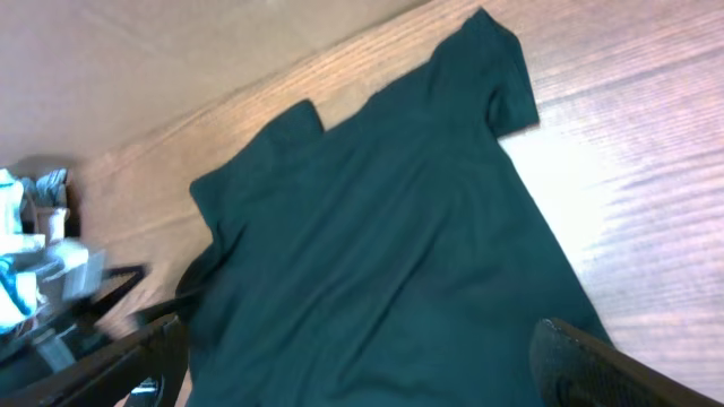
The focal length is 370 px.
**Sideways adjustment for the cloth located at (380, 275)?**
right by 0.022 meters

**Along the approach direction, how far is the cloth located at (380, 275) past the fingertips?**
0.253 meters

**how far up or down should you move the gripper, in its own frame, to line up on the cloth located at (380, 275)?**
down by 0.163 meters

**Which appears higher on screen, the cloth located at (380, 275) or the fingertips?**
the cloth located at (380, 275)

